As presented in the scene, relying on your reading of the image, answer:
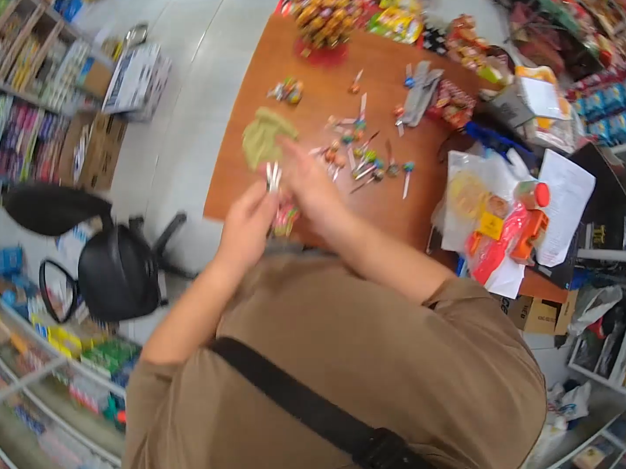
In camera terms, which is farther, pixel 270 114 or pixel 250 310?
pixel 270 114

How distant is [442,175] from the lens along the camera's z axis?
1.975ft

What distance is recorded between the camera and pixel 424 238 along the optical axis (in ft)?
1.961

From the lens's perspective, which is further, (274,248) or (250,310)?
(274,248)

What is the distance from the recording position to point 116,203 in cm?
128.4

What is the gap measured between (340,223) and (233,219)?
0.125 metres

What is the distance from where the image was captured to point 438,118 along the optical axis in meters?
0.556

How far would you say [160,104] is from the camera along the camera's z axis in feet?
4.242

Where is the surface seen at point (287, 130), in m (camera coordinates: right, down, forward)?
(-0.051, -0.213, 0.524)

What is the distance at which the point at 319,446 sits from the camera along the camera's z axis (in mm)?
131

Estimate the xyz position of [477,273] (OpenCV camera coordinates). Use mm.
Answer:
(342, 81, 479)

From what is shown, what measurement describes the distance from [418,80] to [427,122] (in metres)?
0.115

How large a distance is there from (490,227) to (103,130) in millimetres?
1751

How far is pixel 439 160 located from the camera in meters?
0.600

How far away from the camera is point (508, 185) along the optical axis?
0.492 meters

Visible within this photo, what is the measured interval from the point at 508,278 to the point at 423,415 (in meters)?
0.524

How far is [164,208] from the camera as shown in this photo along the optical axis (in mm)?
1310

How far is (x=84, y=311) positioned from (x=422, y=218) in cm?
179.4

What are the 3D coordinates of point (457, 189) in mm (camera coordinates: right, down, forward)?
(295, -90, 487)

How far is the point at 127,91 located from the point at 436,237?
1.658 metres
